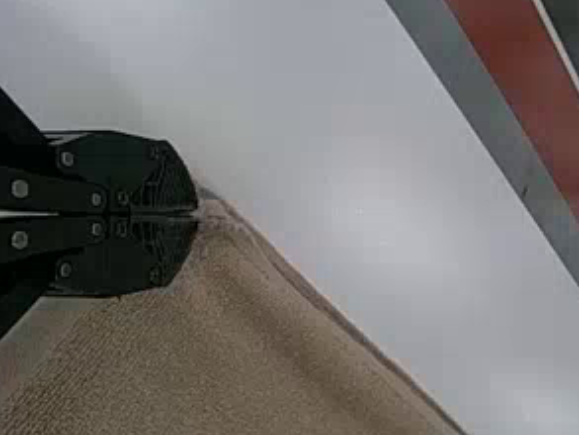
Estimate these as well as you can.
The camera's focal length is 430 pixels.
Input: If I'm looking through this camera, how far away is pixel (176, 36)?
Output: Pixel (176, 36) sits 25.7cm from the camera.
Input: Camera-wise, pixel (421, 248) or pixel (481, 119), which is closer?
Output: In the comparison between pixel (421, 248) and pixel (481, 119), the closer to the camera is pixel (421, 248).
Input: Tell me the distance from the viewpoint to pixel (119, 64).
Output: Pixel (119, 64) has a depth from the camera of 23.8cm.
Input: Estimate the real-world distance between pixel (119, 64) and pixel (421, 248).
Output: Taking depth into account, pixel (119, 64) and pixel (421, 248) are 25.7cm apart.
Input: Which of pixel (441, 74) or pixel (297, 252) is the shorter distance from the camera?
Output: Depth-wise, of pixel (441, 74) and pixel (297, 252), the nearer is pixel (297, 252).
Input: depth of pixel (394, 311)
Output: Measured from the camera, pixel (394, 311) is 32.7cm away.
